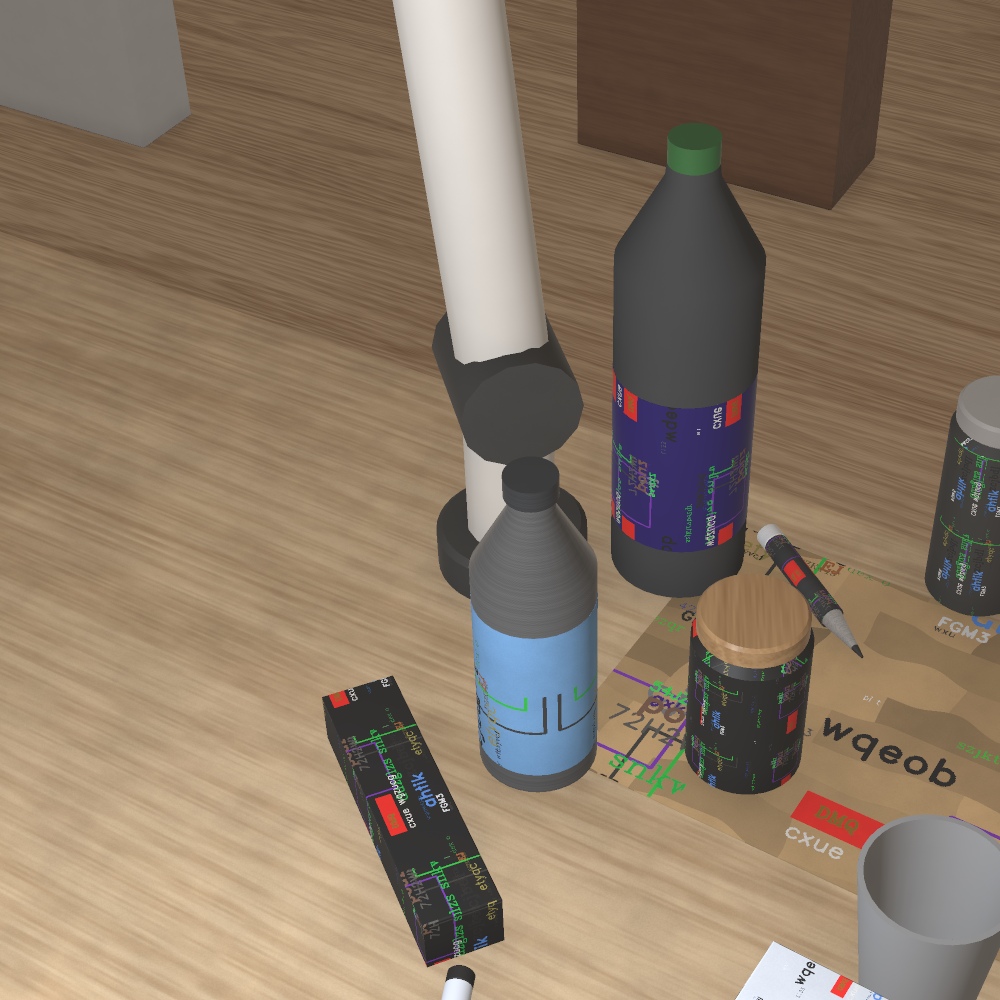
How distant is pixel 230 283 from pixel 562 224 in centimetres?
59.1

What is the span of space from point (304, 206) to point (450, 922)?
8.048 ft

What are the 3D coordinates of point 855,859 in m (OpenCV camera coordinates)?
(0.198, 0.200, 1.002)

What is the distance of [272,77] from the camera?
363.0 centimetres

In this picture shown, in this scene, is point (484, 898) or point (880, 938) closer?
point (880, 938)

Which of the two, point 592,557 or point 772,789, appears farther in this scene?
point 772,789

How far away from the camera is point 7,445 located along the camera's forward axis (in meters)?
1.308

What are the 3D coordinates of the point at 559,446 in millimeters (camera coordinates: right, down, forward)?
(36, -32, 1090)

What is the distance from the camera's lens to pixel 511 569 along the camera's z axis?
947 millimetres

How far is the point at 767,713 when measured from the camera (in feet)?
3.242

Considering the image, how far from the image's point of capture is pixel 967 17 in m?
3.728

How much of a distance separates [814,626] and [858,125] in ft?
7.201

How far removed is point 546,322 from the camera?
1.104 metres

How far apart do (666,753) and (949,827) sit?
218 millimetres

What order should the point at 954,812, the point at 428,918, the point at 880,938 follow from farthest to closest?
the point at 954,812
the point at 428,918
the point at 880,938

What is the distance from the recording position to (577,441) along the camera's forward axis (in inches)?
50.80

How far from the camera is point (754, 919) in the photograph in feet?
3.201
